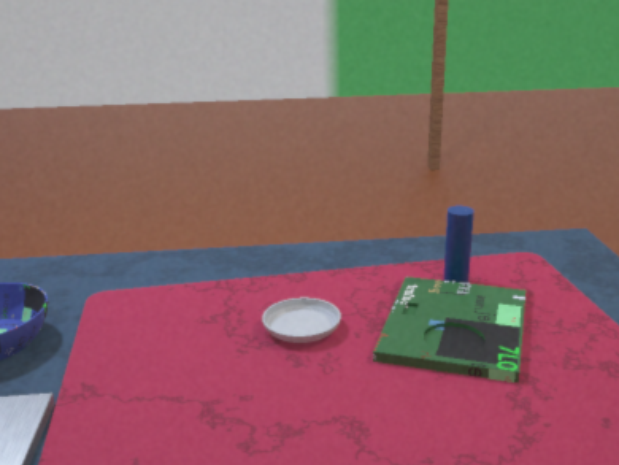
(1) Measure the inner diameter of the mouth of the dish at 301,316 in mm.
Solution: 63 mm
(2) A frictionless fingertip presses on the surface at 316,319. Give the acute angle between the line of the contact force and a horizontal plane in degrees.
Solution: 88°
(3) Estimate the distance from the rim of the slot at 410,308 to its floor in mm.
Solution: 4 mm
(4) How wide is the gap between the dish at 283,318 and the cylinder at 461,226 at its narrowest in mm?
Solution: 123 mm
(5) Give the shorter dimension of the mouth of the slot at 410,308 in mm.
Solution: 11 mm
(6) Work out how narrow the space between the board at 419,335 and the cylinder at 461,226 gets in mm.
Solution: 6 mm
